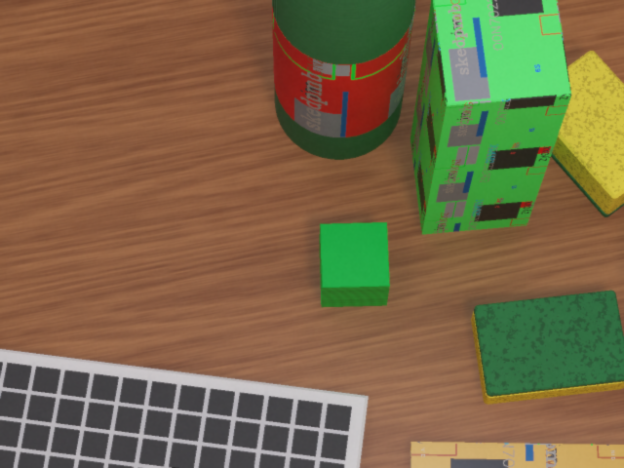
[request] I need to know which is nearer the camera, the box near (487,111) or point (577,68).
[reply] the box near (487,111)
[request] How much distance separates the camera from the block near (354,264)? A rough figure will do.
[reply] 1.2 metres
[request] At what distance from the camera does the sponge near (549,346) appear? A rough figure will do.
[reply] 1.2 metres
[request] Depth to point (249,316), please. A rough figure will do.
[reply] 1.2 metres
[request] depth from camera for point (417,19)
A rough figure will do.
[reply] 1.3 metres
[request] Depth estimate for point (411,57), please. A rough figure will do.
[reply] 1.3 metres
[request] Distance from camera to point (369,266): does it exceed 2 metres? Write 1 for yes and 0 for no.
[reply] 0
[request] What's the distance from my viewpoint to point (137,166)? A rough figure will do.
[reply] 1.3 metres
